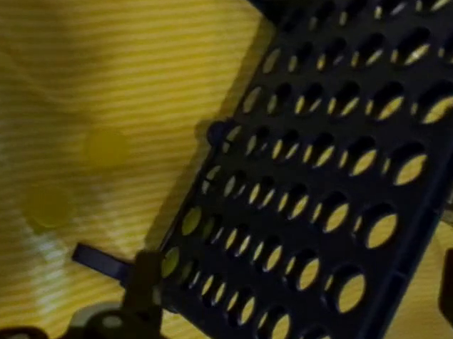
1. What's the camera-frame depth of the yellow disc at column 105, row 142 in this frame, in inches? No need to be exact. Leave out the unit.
16
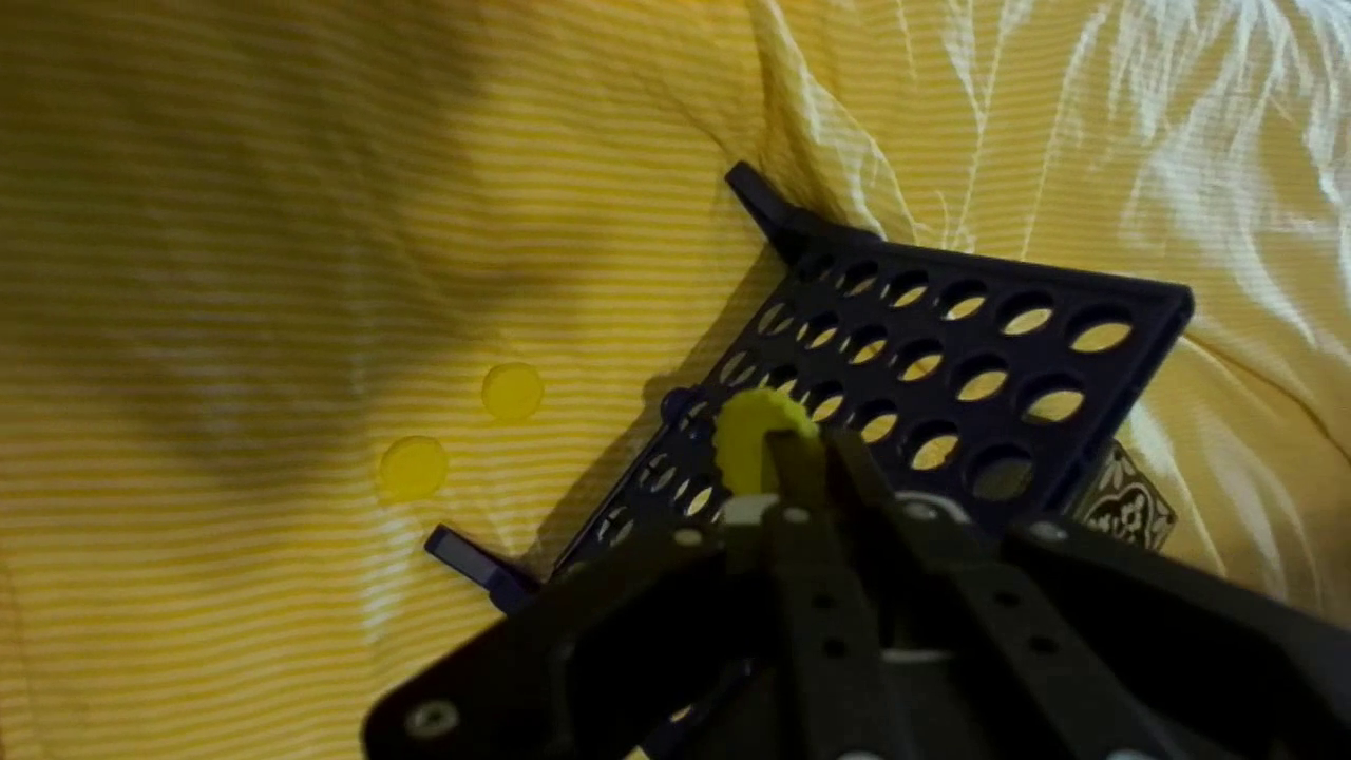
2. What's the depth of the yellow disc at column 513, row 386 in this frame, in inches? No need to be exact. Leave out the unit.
16
